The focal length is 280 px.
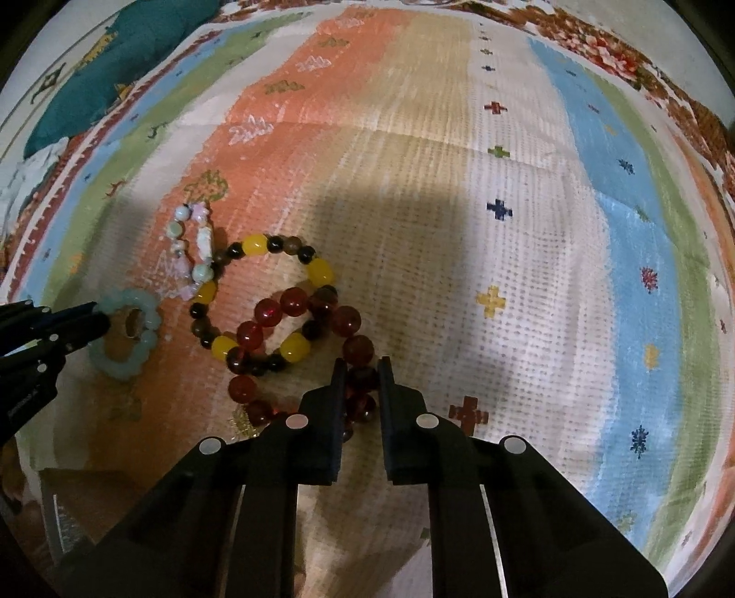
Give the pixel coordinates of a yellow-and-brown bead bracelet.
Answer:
(264, 304)

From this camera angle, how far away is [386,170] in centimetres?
16.1

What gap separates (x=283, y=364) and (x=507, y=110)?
26.1cm

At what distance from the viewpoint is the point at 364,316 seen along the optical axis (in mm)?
134

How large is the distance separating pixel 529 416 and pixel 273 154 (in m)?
0.222

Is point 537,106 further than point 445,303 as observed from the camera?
Yes

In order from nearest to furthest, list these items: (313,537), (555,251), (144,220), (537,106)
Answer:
(313,537)
(555,251)
(144,220)
(537,106)

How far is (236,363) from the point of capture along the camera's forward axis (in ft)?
0.403

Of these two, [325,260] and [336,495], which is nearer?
[336,495]

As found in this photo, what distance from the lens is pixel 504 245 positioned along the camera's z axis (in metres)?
0.141

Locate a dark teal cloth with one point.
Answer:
(106, 69)

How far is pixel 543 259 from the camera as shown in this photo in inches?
5.38

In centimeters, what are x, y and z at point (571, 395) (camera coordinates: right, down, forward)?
(10.7, 4.9, 11.2)

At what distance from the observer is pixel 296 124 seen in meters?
0.182

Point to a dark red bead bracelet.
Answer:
[303, 350]

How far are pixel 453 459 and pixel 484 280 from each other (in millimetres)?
98

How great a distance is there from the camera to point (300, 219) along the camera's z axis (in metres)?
0.152

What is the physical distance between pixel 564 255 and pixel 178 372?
23.1 centimetres

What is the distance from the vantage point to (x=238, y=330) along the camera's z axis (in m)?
0.130

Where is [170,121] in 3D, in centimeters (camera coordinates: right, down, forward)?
(-21.6, -19.8, 20.7)
